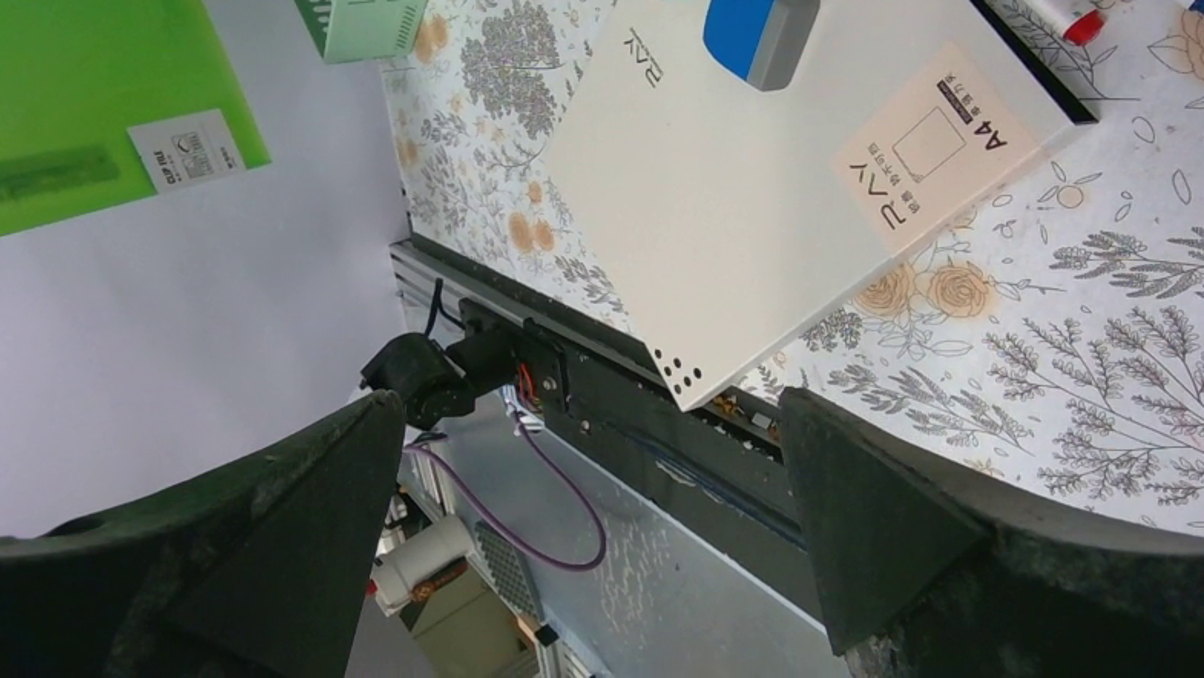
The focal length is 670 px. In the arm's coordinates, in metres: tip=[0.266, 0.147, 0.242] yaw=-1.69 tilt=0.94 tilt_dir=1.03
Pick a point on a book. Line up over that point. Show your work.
Book: at (752, 195)
Where the gripper would land: (1022, 182)
Gap right in the picture: about -0.132 m
Gap up in the picture: about -0.042 m
Picture right, in the arm's axes = (cos(yaw), sin(yaw)) = (cos(-1.69), sin(-1.69)) = (-0.119, -0.993)
Picture up, in the arm's axes = (-sin(yaw), cos(yaw)) = (0.993, -0.119)
Move = gap right * picture right + gap up * picture up = -0.132 * (-0.119, -0.993) + (-0.042) * (0.993, -0.119) = (-0.026, 0.136) m
New position = tip + move = (0.266, 0.147) + (-0.026, 0.136) = (0.240, 0.283) m
Distance to move = sqrt((-0.026)^2 + 0.136^2) = 0.138 m
Lined up already (within 0.02 m)? 0.138 >= 0.02, so no
